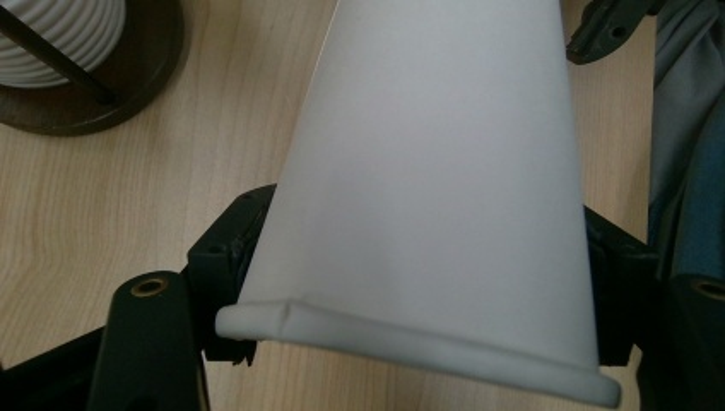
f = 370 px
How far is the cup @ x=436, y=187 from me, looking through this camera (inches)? approx. 2.1 inches
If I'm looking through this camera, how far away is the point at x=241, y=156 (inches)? approx. 7.1 inches
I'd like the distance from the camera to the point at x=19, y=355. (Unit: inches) approx. 6.3 inches
